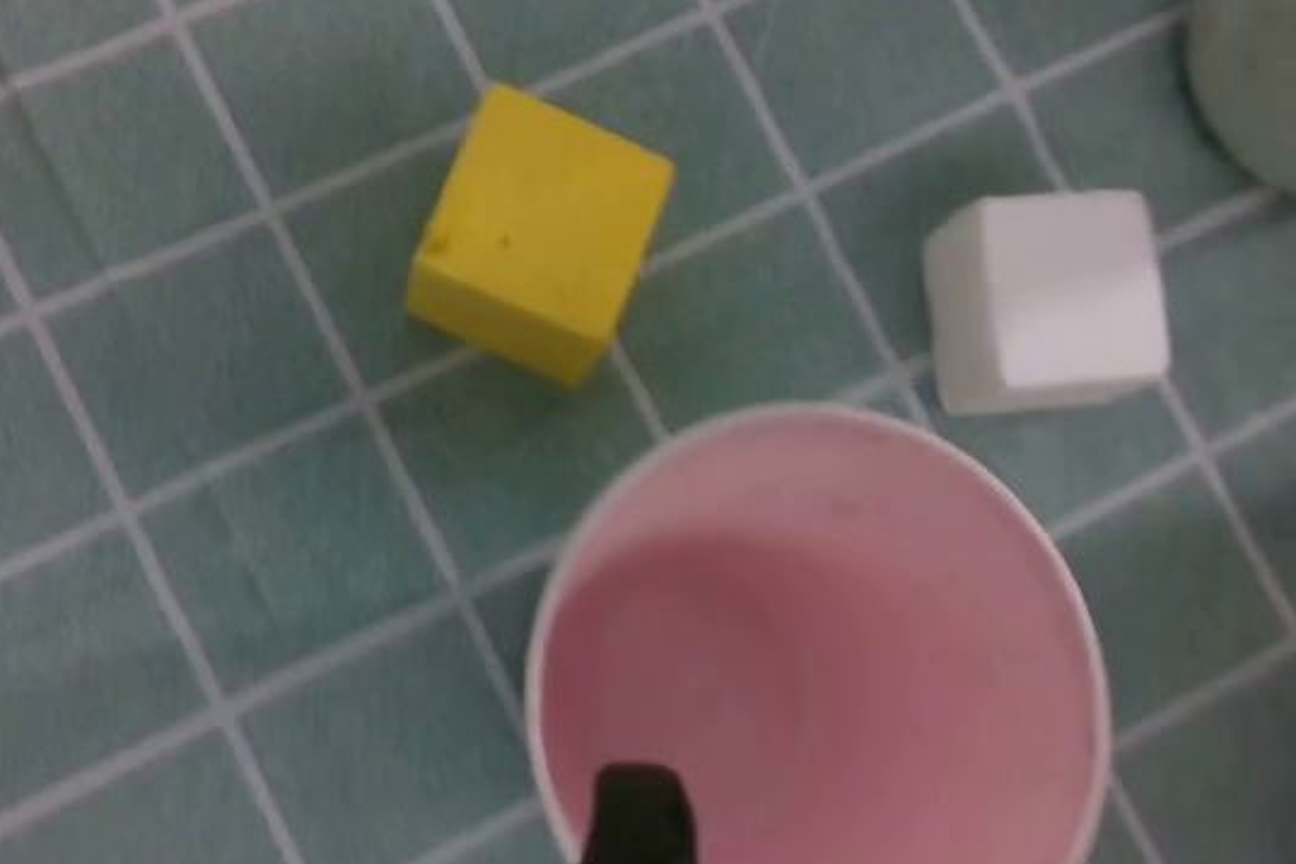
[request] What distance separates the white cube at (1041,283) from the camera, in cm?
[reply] 27.5 cm
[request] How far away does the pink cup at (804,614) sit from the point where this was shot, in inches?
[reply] 10.4 in
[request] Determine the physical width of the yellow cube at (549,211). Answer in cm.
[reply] 3.7 cm
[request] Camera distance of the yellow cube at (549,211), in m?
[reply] 0.263 m
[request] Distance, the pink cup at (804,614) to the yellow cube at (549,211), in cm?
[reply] 8.6 cm
